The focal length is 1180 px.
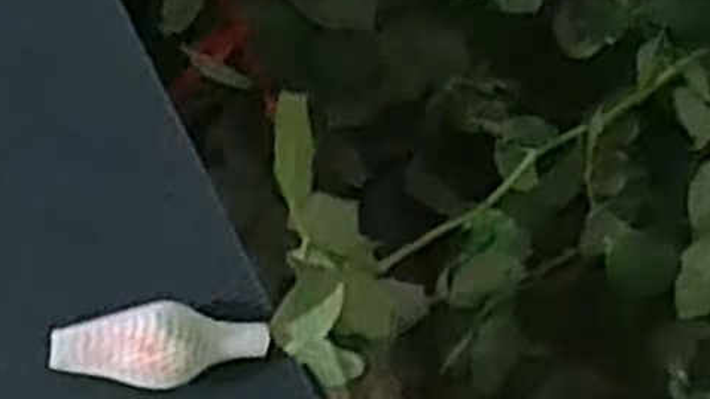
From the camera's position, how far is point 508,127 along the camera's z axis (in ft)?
1.87

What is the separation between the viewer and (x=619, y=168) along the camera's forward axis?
0.60 meters

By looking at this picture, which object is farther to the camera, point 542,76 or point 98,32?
point 542,76

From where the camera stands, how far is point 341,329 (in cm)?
50.0

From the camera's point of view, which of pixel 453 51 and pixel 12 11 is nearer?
pixel 12 11

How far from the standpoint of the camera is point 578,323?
0.69 meters

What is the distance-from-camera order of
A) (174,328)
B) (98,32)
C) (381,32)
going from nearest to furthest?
(174,328), (98,32), (381,32)

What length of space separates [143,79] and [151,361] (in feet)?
0.40

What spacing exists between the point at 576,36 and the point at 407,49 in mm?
111

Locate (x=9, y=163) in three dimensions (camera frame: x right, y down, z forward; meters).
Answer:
(-0.146, -0.015, 0.496)

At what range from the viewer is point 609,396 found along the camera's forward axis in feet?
2.22

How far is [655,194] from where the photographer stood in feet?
2.31

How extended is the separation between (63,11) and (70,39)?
0.01 metres

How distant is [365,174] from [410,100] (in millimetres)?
53

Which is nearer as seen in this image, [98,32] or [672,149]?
[98,32]

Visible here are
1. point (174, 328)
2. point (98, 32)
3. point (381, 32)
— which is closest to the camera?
point (174, 328)

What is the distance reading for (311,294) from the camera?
479 millimetres

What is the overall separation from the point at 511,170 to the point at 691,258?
0.398 feet

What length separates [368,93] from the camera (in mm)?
655

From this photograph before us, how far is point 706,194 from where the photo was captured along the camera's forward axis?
0.65 m

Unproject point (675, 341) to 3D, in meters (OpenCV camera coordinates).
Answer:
(0.185, 0.082, 0.683)

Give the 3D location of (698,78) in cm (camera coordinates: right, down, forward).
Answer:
(19.1, -6.7, 66.0)

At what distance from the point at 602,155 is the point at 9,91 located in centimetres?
29.0
